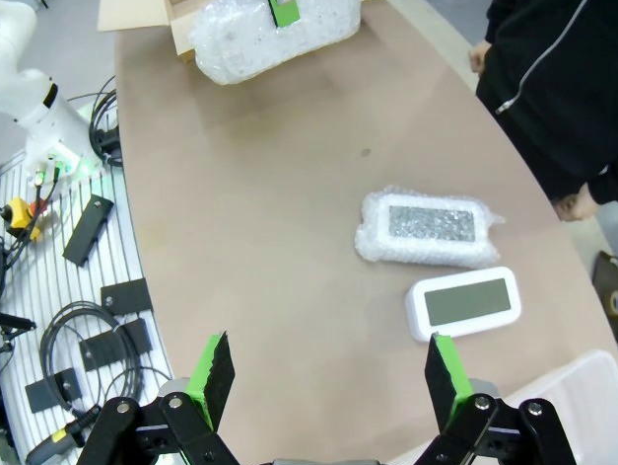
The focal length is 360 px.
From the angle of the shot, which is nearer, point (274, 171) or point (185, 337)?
point (185, 337)

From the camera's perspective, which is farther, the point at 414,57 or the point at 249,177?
the point at 414,57

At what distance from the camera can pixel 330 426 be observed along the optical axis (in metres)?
0.383

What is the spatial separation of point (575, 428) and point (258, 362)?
0.464 m

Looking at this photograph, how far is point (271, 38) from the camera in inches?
11.31

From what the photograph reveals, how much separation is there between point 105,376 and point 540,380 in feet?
2.274

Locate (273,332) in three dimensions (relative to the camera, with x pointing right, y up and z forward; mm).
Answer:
(-44, -123, 427)

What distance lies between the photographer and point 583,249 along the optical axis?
1354 millimetres

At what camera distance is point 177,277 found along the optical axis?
45.7 centimetres

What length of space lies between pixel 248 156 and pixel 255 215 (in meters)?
0.098

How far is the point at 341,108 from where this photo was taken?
0.544 metres

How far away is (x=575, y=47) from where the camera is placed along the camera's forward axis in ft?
1.190

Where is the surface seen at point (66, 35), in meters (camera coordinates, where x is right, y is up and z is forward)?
(-1.910, 1.569, 2.036)

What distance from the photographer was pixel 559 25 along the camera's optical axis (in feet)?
1.205

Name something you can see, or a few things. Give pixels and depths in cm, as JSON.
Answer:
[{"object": "wrapped clock", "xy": [427, 229], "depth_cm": 41.1}, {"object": "bare clock", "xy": [465, 304], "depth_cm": 38.2}]

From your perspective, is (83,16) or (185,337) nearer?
(185,337)

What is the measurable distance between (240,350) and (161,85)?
19.32 inches

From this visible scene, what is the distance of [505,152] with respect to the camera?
19.90 inches
